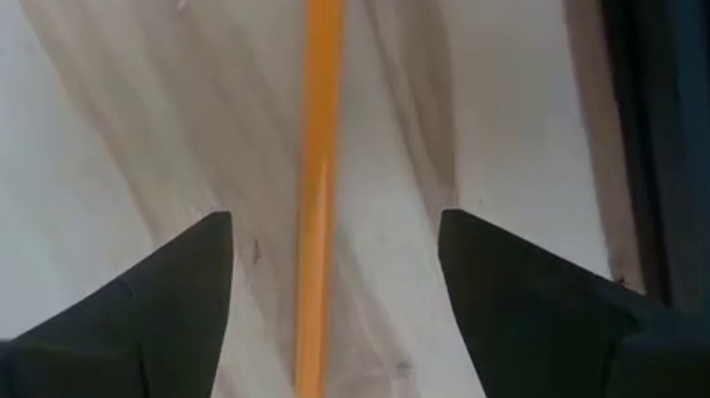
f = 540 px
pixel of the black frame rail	(678, 85)
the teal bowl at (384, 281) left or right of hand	teal bowl not found
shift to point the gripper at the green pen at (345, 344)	green pen not visible
